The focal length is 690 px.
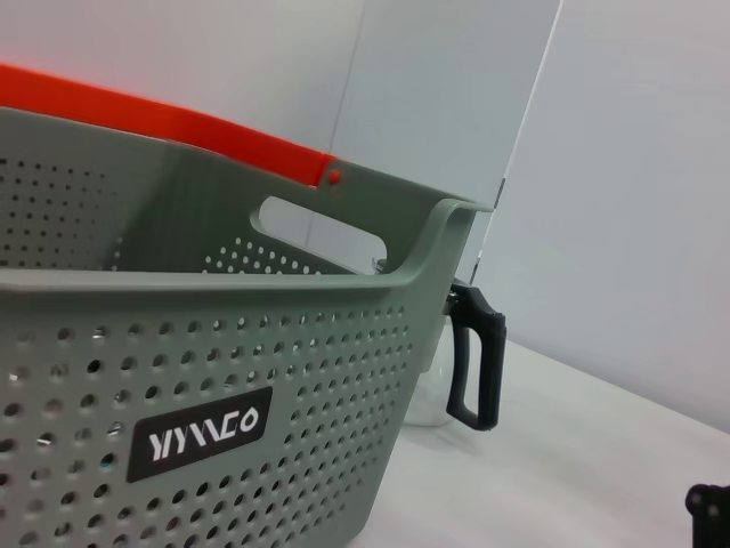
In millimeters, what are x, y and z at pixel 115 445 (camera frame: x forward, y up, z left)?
(206, -49, 71)

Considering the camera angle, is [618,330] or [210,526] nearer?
[210,526]

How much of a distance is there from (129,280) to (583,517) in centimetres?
41.3

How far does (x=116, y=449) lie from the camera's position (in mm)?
207

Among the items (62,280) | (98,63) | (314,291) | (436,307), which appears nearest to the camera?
(62,280)

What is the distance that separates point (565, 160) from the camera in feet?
2.970

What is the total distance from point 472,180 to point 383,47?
280mm

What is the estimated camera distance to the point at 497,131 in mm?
880

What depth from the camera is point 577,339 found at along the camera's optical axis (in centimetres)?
91.4

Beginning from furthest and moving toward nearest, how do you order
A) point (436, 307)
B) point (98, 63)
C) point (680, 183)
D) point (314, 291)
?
point (680, 183), point (98, 63), point (436, 307), point (314, 291)

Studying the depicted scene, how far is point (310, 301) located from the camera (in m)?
0.253

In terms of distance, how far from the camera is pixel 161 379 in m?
0.211

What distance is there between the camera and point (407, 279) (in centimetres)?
29.2

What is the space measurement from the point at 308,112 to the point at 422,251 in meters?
0.326

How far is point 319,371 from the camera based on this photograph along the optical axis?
0.276 metres

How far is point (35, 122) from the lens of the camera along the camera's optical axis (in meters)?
0.410

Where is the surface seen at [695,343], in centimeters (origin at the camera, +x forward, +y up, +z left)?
(84.1, -7.7, -40.4)

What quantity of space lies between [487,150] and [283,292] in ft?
2.284

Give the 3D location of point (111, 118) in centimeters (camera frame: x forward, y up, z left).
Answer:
(44.4, 10.2, 15.7)

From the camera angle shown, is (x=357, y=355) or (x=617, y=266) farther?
(x=617, y=266)

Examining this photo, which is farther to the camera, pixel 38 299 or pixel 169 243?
pixel 169 243

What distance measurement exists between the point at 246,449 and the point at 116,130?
0.894 ft

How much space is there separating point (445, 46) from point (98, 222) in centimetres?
41.9
